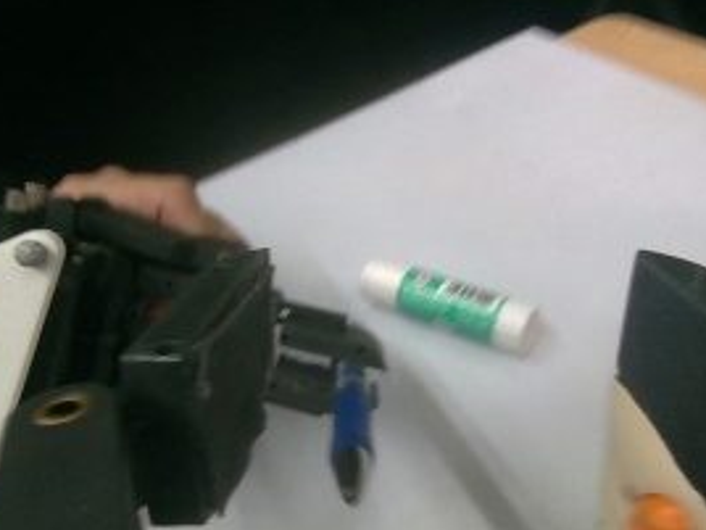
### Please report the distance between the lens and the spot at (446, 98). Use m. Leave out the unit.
0.472

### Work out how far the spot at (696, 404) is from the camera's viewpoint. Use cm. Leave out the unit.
8.0

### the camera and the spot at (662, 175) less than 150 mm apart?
No.

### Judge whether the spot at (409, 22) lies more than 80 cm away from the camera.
Yes.

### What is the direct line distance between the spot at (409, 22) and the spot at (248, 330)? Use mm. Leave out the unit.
1101

